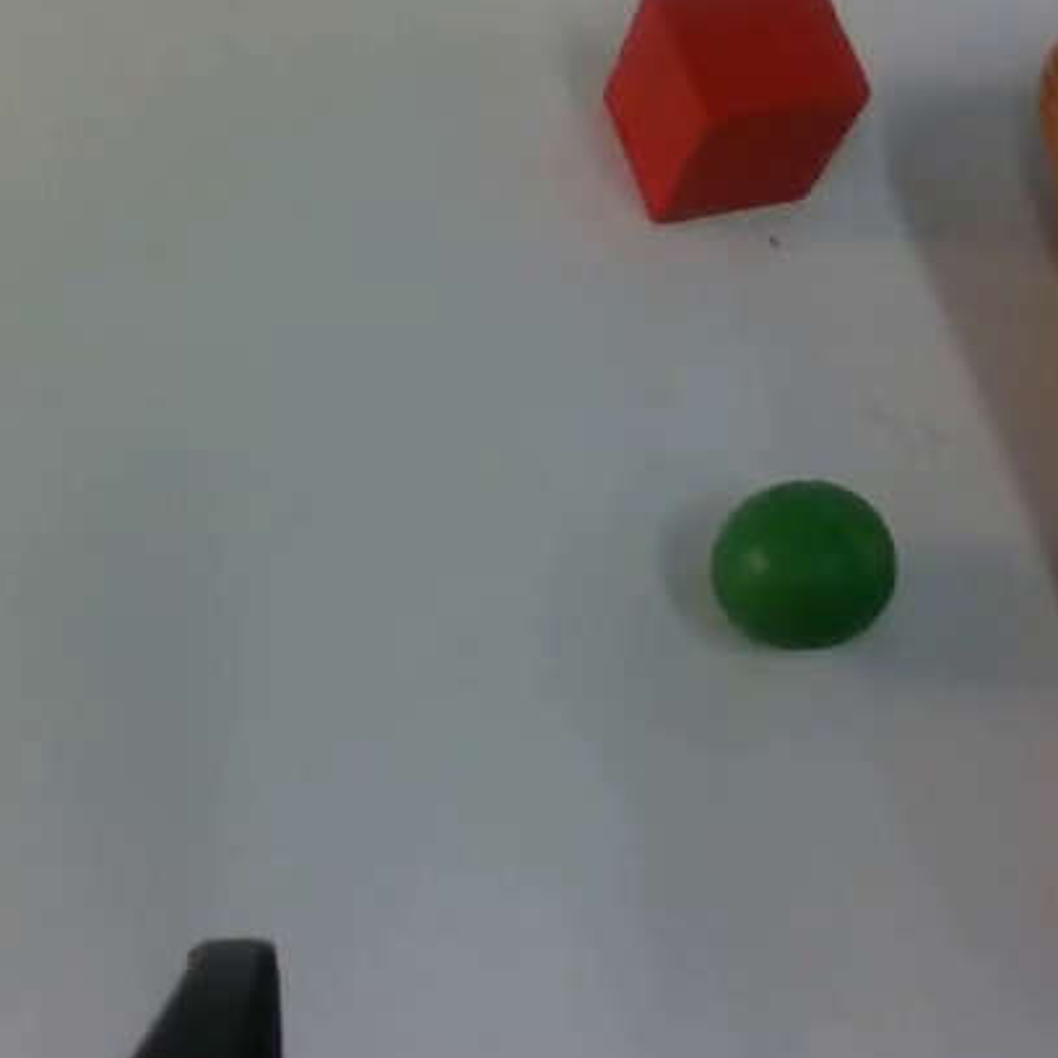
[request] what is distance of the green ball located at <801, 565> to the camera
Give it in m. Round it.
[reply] 0.38
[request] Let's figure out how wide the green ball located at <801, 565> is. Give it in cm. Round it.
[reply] 4
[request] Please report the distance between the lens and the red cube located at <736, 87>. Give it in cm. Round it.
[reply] 42
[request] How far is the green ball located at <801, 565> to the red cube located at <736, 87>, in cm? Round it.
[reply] 13
